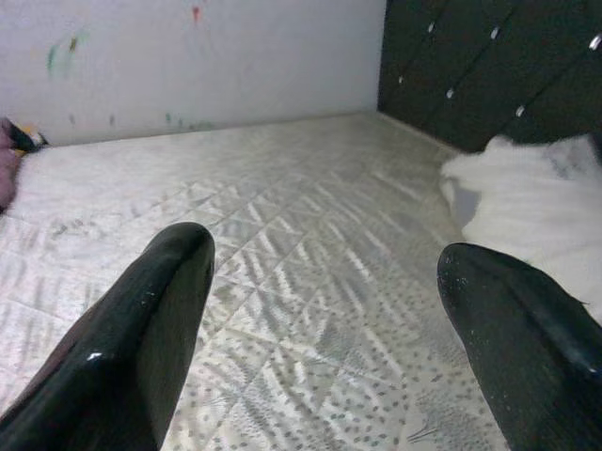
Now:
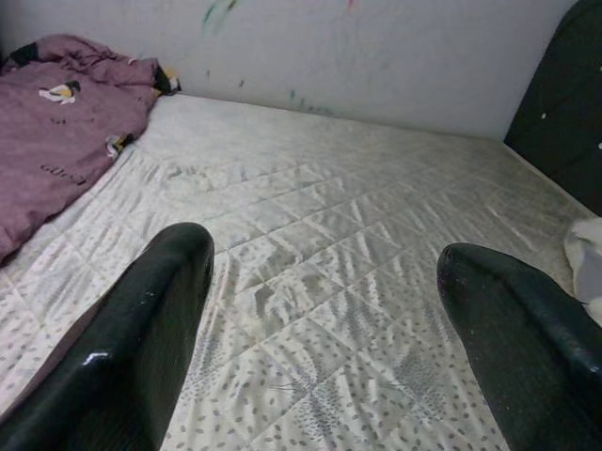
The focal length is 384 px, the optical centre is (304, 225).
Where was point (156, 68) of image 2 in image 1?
[9, 127]
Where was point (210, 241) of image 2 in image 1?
on the gripper
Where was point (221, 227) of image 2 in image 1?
[121, 270]
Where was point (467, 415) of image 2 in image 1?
[385, 362]
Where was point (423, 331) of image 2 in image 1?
[335, 302]
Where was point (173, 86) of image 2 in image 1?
[36, 142]
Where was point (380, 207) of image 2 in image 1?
[276, 202]
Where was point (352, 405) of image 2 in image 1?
[282, 392]
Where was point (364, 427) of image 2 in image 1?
[298, 408]
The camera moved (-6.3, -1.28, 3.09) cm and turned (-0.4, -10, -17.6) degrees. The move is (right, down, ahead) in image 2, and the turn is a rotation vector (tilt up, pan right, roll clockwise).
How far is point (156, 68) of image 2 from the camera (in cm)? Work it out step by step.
Same point in image 1: (9, 127)
Lens distortion: small
Without the rotation = (9, 127) rotated by (0.4, 10, 17.6) degrees = (140, 67)
Shift in x = 140 - 156 = -16 px
Pixels from centre = 140 - 304 = -164 px
Depth = (focal length * move right - pixels from centre * move ahead) / shift = (384 * (-6.3) - (-164) * 3.09) / (-16) = (-2419.2 - (-506.76)) / (-16) = -1912.44 / (-16) = 119.5 cm
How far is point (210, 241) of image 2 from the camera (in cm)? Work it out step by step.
Same point in image 1: it moves with the camera, so can't triangulate
Depth ~ 9.9 cm
